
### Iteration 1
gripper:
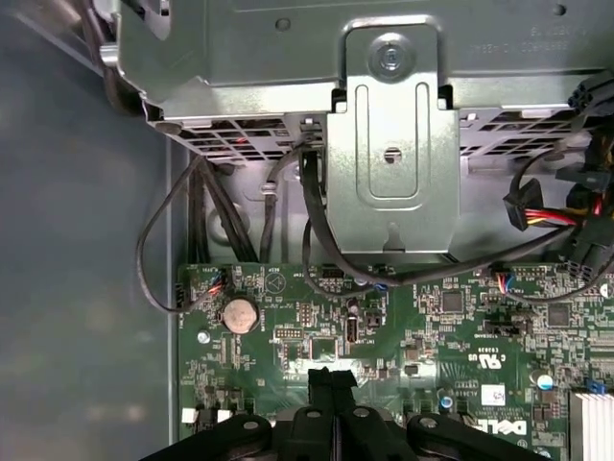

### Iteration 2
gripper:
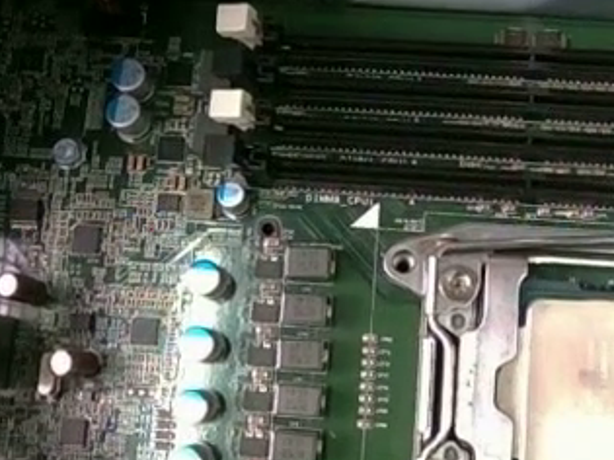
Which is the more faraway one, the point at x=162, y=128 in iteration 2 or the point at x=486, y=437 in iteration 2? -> The point at x=162, y=128 in iteration 2
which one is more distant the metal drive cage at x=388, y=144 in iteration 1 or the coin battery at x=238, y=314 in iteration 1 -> The coin battery
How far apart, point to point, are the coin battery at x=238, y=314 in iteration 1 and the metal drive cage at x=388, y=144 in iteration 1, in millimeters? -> Approximately 134 millimeters
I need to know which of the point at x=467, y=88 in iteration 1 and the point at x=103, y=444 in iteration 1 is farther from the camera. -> The point at x=103, y=444 in iteration 1
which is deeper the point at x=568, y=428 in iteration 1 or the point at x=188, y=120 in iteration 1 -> The point at x=568, y=428 in iteration 1
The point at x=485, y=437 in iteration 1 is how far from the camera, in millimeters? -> Approximately 95 millimeters
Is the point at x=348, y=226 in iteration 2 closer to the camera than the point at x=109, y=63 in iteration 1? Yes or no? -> No
